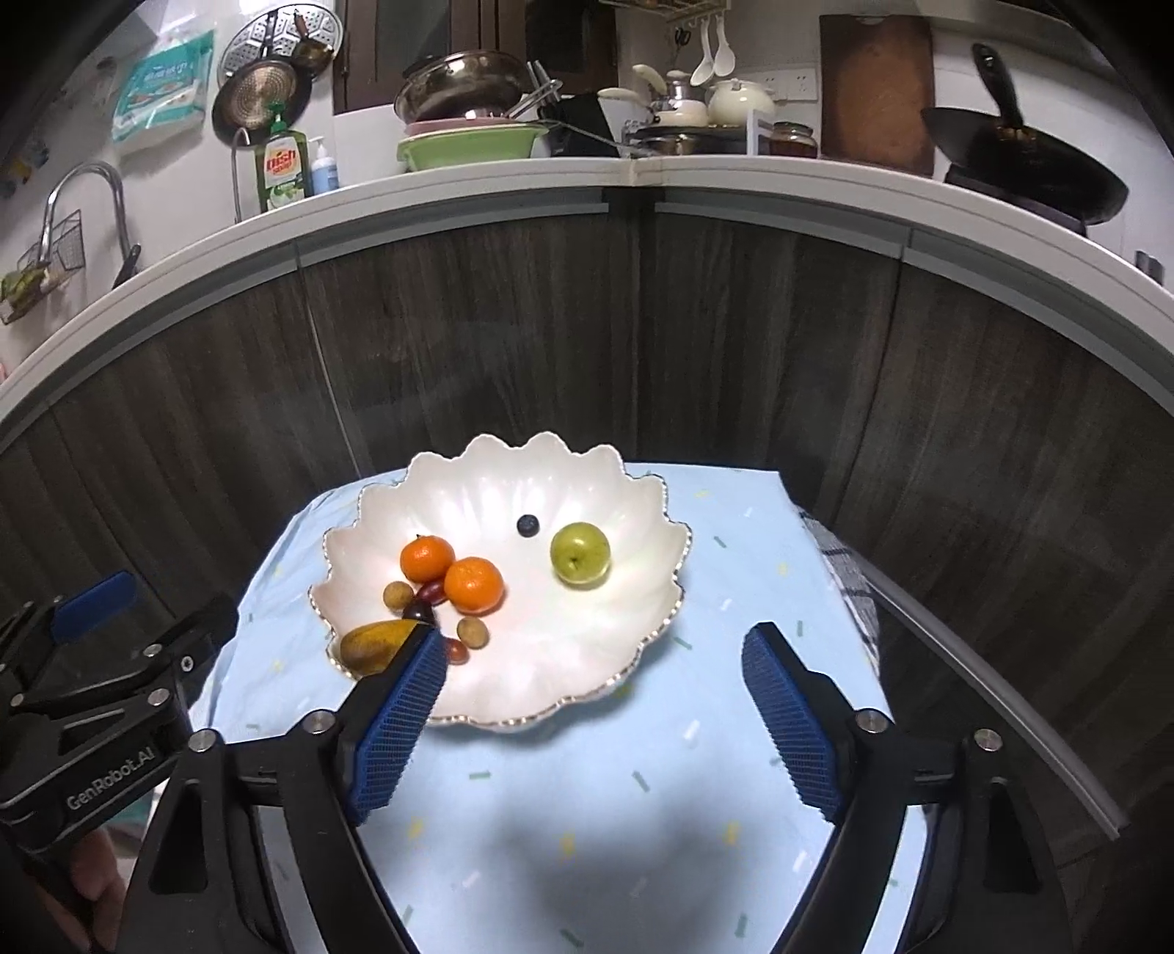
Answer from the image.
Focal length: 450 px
So how far away from us is the scalloped white bowl in this picture? Roughly is fine.
14 in
the green apple, width
Roughly is fine.
2 in
Could you estimate how far the blue cloth is from the camera? Roughly is fine.
14 in
